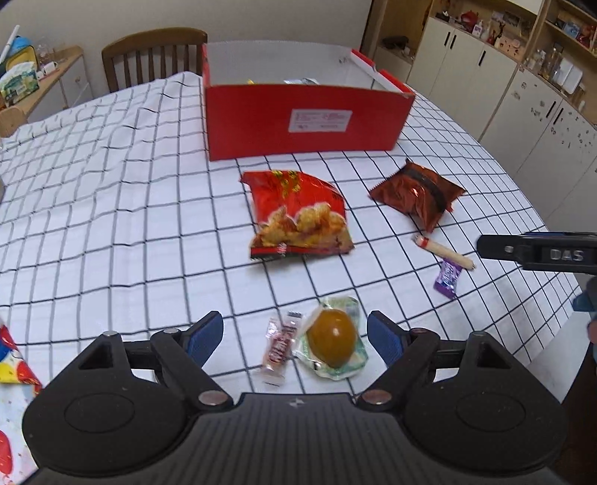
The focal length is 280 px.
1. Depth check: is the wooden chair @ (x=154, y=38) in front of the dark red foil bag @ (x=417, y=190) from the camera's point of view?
No.
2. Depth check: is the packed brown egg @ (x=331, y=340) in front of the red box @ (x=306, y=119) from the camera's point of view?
Yes.
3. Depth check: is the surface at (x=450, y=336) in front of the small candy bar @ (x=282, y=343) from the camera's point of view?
No.
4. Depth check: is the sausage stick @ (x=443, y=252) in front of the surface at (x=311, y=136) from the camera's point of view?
Yes.
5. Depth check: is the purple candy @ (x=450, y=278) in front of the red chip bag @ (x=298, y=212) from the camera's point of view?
No.
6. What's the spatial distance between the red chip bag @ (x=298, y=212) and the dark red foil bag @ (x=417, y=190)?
Approx. 0.152 metres.
